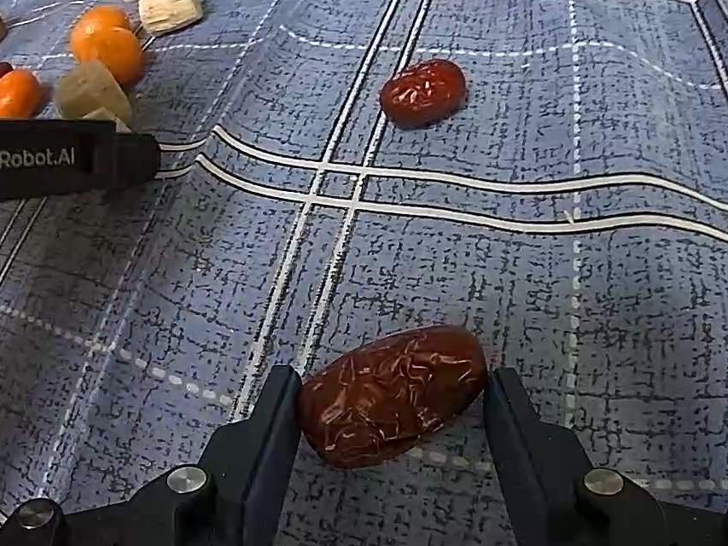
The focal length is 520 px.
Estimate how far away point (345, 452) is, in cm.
10.4
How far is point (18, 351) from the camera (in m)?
0.155
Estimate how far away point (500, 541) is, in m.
0.107
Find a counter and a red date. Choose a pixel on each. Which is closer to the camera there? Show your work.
Counter: pixel (654, 131), depth ~ 15.8 cm
Red date: pixel (393, 393), depth ~ 10.7 cm
Comparison: 10.7 < 15.8
Answer: red date
